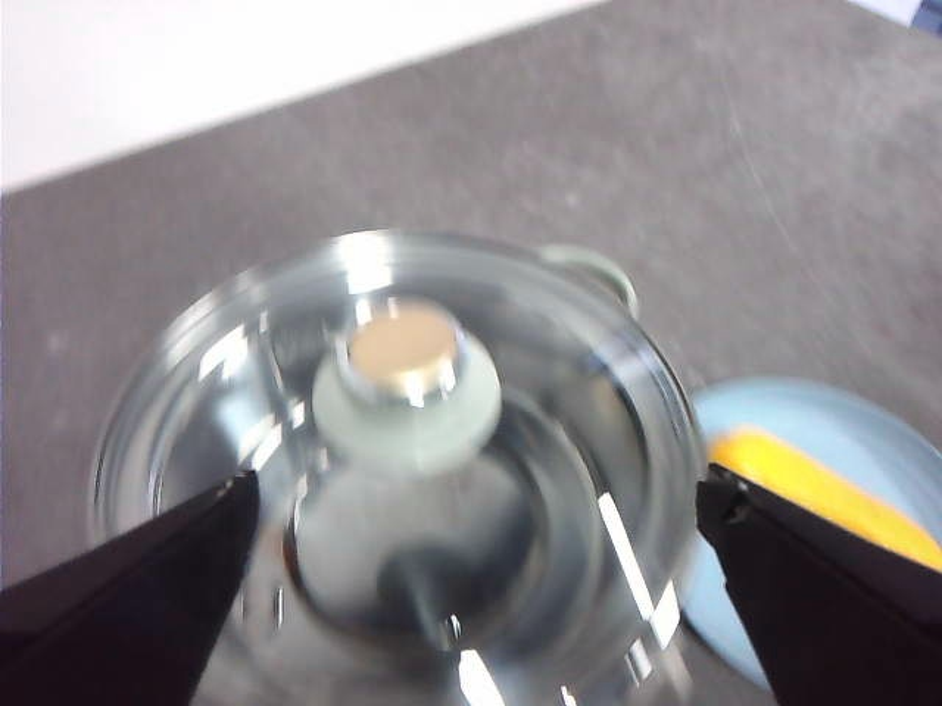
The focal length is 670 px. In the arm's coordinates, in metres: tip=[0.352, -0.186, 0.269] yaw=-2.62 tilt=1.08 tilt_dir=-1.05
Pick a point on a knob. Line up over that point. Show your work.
Knob: pixel (406, 384)
Going straight down, the gripper lands at: (481, 686)
Offset right in the image ≈ -0.026 m
Offset up in the image ≈ 0.074 m
Image right, in the arm's axes = (cos(yaw), sin(yaw)) = (cos(-2.62), sin(-2.62)) = (-0.867, -0.498)
Image up, in the arm's axes = (-sin(yaw), cos(yaw)) = (0.498, -0.867)
Move = offset right * image right + offset up * image up = -0.026 * (-0.867, -0.498) + 0.074 * (0.498, -0.867) = (0.059, -0.051) m
New position = tip + move = (0.352, -0.186) + (0.059, -0.051) = (0.411, -0.237) m
Distance to move = sqrt(0.059^2 + (-0.051)^2) = 0.078 m
Lined up already (within 0.02 m)? 0.078 >= 0.02, so no
